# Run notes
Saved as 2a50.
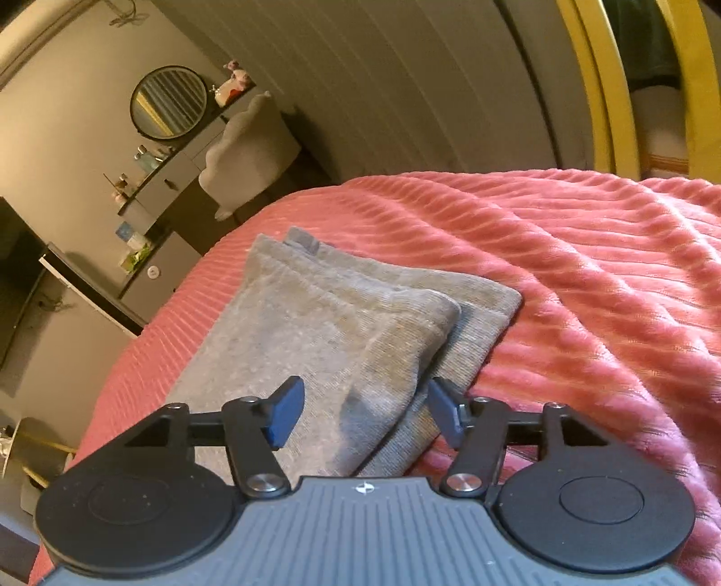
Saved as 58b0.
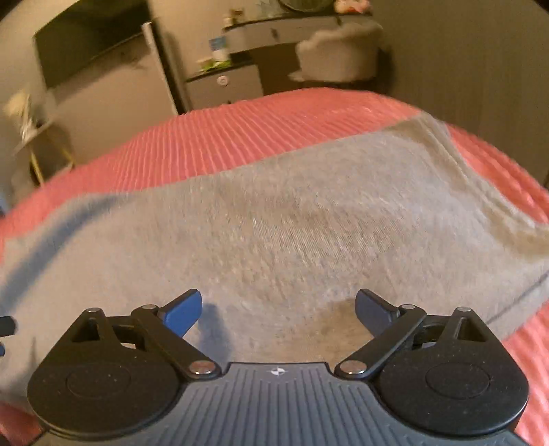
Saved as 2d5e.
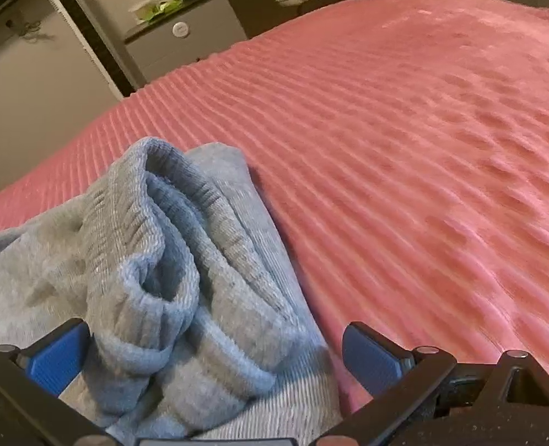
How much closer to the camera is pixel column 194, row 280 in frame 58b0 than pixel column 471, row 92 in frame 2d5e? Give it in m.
0.090 metres
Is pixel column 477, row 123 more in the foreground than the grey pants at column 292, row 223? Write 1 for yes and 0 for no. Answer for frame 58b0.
0
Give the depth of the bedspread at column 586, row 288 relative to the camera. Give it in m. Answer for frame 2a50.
0.133 metres
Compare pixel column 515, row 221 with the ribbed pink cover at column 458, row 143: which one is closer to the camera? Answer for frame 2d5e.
Pixel column 515, row 221
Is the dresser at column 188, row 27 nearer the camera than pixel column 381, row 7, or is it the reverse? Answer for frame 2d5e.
Pixel column 381, row 7
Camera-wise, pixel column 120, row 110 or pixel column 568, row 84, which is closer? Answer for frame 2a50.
Pixel column 568, row 84
